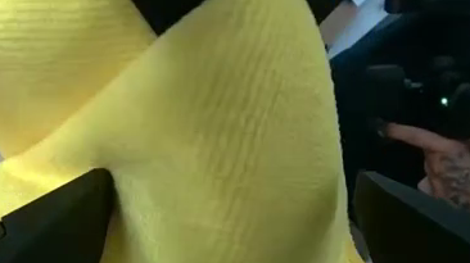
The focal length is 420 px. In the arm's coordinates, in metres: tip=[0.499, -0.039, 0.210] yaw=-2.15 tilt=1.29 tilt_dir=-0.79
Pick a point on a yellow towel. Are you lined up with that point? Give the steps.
Yellow towel: at (194, 109)
Spot straight below the gripper: (243, 191)
Gap right in the picture ≈ -0.025 m
Gap up in the picture ≈ 0.002 m
Picture right, in the arm's axes = (cos(yaw), sin(yaw)) = (cos(-2.15), sin(-2.15)) = (-0.547, -0.837)
Picture up, in the arm's axes = (-sin(yaw), cos(yaw)) = (0.837, -0.547)
Move = gap right · picture right + gap up · picture up = -0.025 · (-0.547, -0.837) + 0.002 · (0.837, -0.547) = (0.015, 0.020) m
New position = tip + move = (0.499, -0.039) + (0.015, 0.020) = (0.514, -0.019) m
Length of the move = √(0.015² + 0.020²) = 0.025 m
Lined up (within 0.02 m)? 0.025 ≥ 0.02, so no
